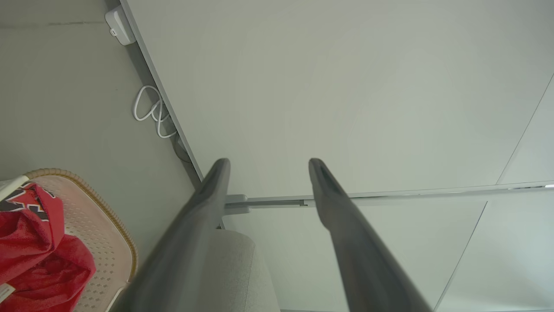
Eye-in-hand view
Assess if point 387,159 is at a larger distance from the camera than point 488,280.
Answer: no
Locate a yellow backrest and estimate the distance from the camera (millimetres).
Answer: not in view
Tell me how far it is between point 451,148 and point 485,300. Answer in millimetres.
Answer: 1279
